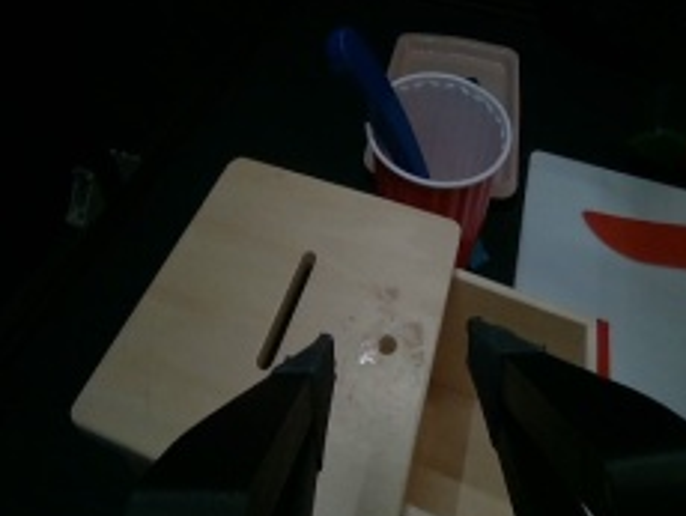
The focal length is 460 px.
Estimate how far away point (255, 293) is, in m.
0.218
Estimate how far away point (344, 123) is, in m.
0.446
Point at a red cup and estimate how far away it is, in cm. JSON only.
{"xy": [463, 132], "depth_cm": 32.4}
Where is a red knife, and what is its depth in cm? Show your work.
Pixel: (678, 246)
Edges: (668, 263), (673, 225)
Size in the image = √((673 − 668)² + (263 − 225)²) = 38 px
True size ≈ 3.2 cm
Distance from the camera = focal length × true size ÷ size in the image = 460 × 3.2 ÷ 38 = 38.7 cm
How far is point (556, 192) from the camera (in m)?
0.397
